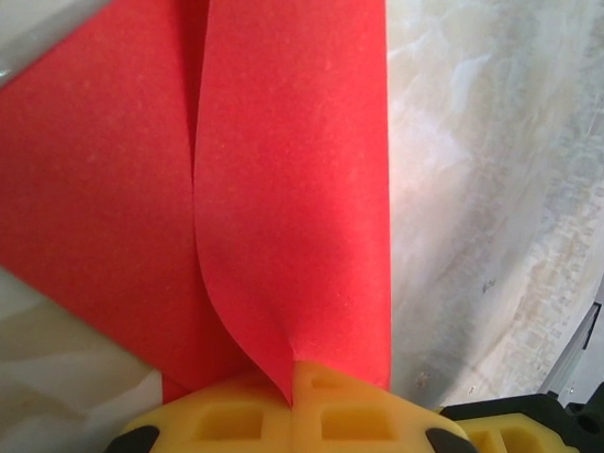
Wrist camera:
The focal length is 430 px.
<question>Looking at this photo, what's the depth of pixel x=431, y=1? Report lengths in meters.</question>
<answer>0.092 meters</answer>
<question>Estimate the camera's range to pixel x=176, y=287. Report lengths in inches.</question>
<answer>2.5 inches</answer>
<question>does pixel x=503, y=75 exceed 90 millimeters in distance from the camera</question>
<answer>yes</answer>
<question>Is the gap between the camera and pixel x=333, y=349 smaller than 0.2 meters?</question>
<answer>yes</answer>
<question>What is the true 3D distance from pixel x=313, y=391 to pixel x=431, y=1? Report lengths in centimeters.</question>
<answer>8.3 centimeters</answer>
